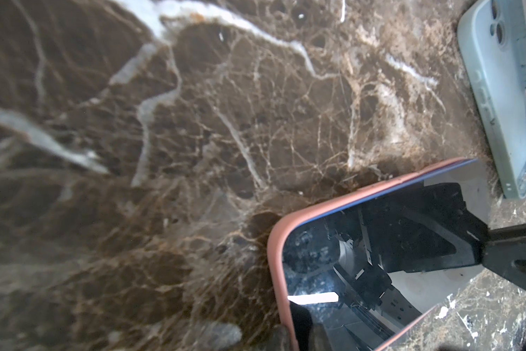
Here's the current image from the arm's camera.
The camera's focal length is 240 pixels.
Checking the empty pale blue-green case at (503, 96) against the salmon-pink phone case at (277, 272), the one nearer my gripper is the salmon-pink phone case.
